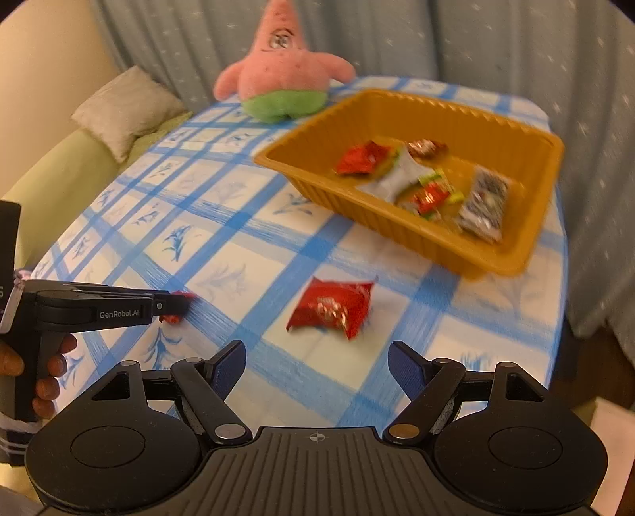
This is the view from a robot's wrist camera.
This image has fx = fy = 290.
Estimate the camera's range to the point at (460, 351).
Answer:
Somewhere near 7.5 in.
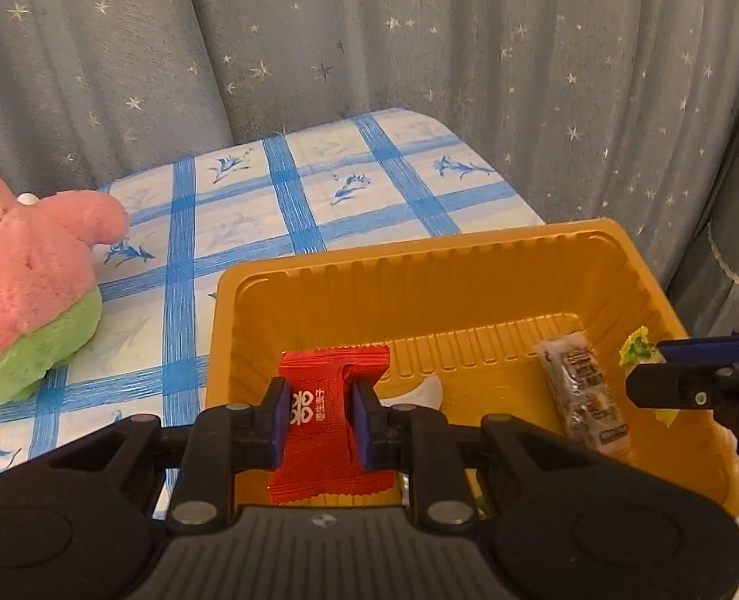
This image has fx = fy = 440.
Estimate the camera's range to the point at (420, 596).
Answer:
Somewhere near 1.8 in.
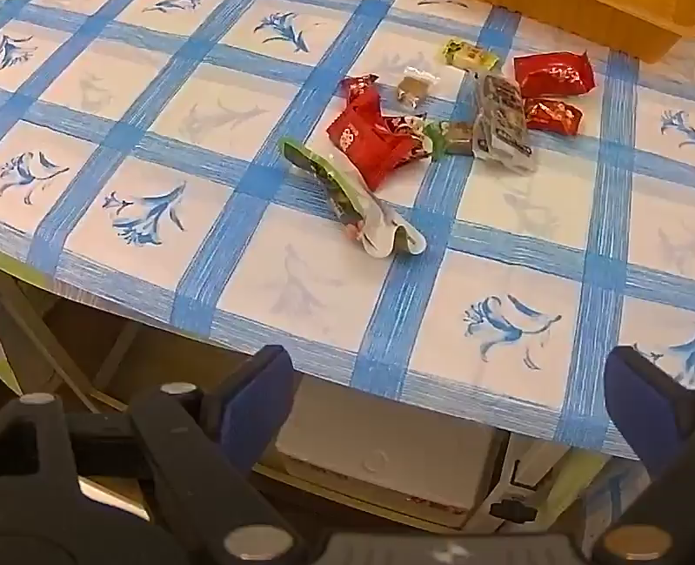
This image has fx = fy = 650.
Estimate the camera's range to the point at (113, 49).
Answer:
Somewhere near 20.5 in.
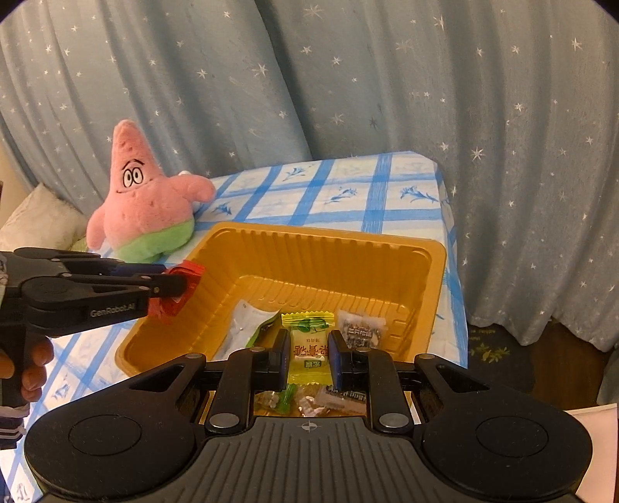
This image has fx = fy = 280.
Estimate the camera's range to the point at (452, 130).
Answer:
Somewhere near 19.3 in.
